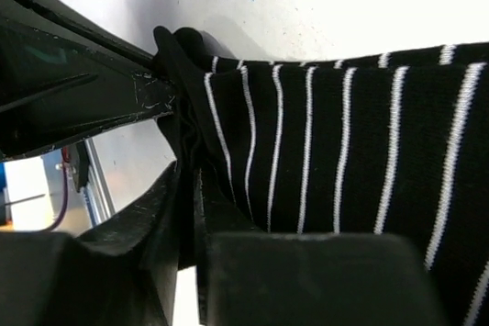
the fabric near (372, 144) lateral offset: right by 4.2 cm
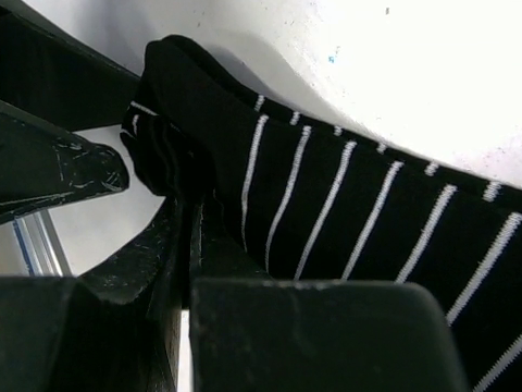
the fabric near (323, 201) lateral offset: right by 3.4 cm
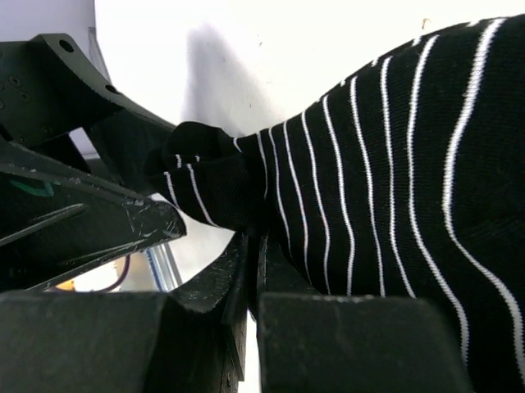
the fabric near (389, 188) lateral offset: right by 3.8 cm
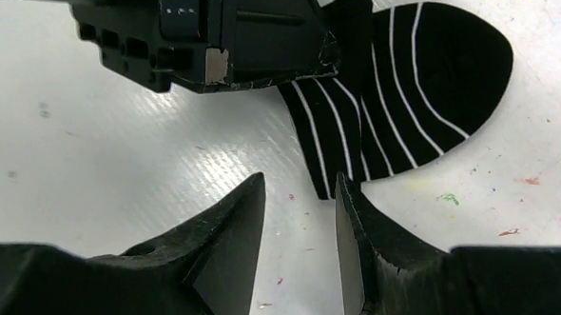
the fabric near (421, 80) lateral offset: right by 5.8 cm
